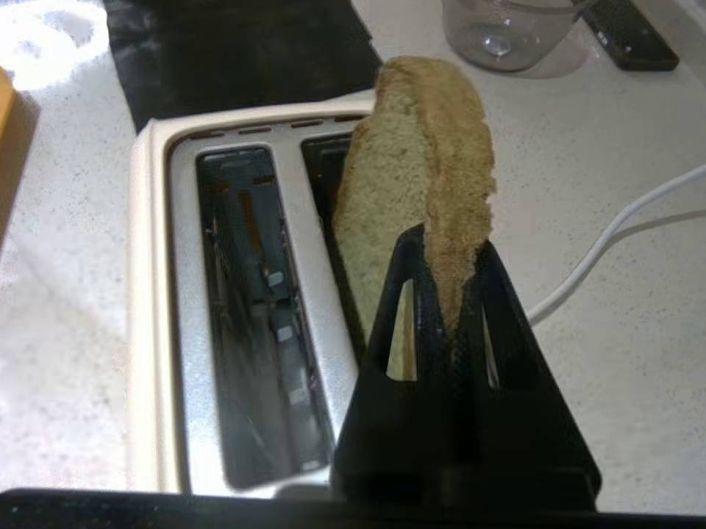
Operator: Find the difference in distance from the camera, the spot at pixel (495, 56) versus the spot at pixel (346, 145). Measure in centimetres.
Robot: 28.0
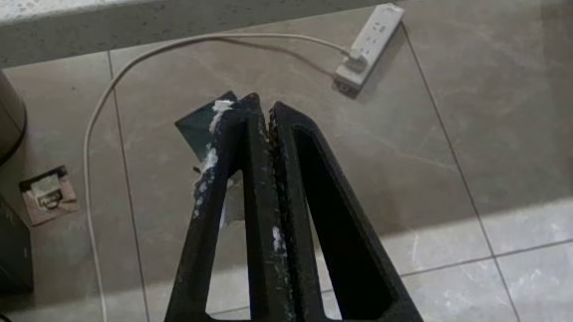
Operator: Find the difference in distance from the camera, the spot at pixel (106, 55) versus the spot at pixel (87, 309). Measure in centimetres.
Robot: 22.2
